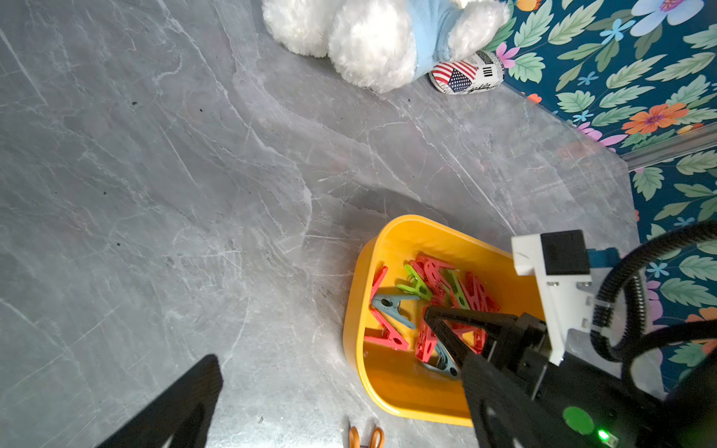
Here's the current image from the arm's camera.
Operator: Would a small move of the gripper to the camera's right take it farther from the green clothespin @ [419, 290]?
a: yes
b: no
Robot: b: no
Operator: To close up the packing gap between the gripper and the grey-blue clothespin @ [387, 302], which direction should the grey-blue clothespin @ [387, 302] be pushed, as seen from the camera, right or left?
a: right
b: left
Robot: b: left
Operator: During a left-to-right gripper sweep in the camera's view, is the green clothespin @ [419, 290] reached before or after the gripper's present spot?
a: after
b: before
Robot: a: after
